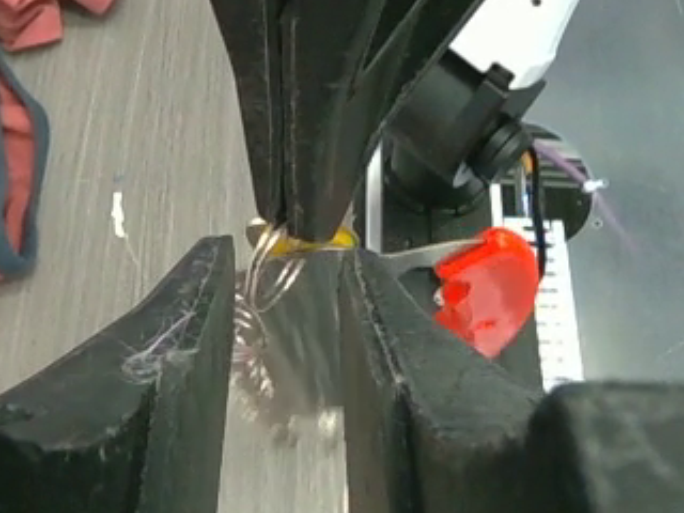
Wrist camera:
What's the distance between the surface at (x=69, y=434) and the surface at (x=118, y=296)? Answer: 45.8 cm
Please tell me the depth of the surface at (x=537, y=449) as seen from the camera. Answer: 4.3 cm
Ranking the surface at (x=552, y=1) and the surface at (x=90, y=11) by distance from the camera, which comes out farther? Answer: the surface at (x=90, y=11)
